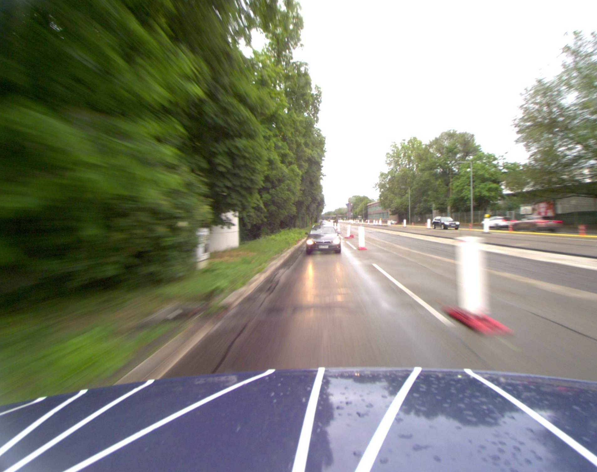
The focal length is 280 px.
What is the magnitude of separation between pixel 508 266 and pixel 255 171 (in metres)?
10.3

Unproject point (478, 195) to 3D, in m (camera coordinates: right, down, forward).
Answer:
(28.93, -6.44, 43.07)

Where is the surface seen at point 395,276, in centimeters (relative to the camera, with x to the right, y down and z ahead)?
(314, 129, 896)

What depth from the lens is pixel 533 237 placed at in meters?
19.3

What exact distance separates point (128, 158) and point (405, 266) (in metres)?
9.48

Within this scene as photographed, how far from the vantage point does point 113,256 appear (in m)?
5.72

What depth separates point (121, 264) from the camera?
6.06m

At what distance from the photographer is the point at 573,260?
9705 mm

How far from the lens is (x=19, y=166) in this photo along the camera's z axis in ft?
17.4

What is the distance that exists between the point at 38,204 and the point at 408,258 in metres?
12.1

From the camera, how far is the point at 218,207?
13.5m

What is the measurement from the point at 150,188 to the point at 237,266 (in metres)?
6.29

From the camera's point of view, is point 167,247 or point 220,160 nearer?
point 167,247

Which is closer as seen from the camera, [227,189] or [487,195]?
[227,189]

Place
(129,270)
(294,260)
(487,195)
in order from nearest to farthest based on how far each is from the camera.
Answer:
(129,270), (294,260), (487,195)

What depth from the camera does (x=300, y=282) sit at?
8.24 metres

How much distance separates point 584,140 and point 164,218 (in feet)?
95.1

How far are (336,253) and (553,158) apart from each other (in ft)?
76.4

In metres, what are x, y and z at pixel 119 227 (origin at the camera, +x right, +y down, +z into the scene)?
(-3.25, -0.16, 5.53)

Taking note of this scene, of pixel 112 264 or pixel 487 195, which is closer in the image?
pixel 112 264

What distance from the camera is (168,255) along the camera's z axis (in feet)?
21.4

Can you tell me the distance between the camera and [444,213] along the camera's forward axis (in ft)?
220

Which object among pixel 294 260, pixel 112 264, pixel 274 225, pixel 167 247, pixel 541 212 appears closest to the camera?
pixel 112 264
